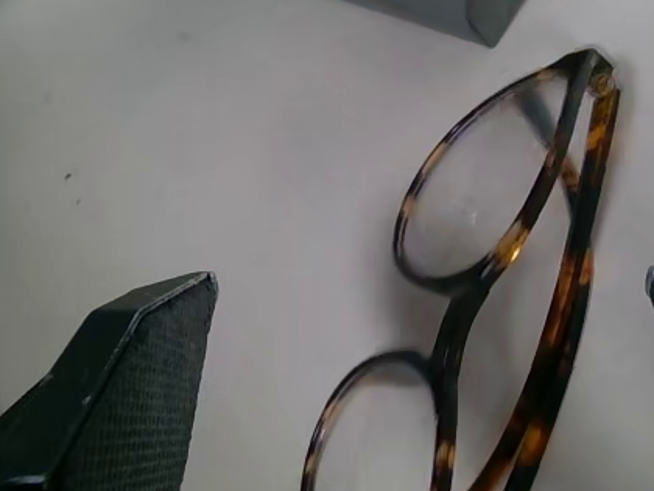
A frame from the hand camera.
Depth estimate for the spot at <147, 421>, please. 75 mm
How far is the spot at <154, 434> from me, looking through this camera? 77 mm
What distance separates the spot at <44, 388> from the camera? 66 mm
